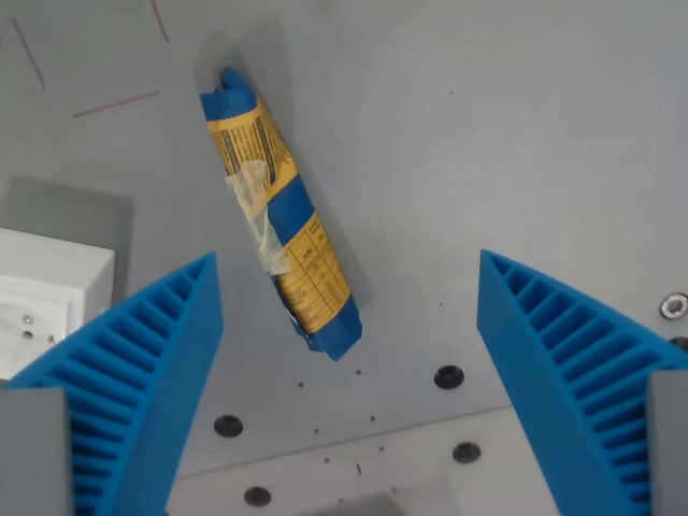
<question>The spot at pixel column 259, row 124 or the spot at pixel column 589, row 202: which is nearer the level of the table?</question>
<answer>the spot at pixel column 589, row 202</answer>
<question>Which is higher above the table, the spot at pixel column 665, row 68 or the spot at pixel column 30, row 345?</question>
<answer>the spot at pixel column 30, row 345</answer>
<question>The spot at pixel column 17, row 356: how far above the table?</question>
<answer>about 3.6 cm</answer>
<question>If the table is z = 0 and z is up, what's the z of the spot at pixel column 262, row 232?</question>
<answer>about 3.5 cm</answer>
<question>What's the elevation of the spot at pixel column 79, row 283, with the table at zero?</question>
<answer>about 3.9 cm</answer>
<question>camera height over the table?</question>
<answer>about 32.4 cm</answer>
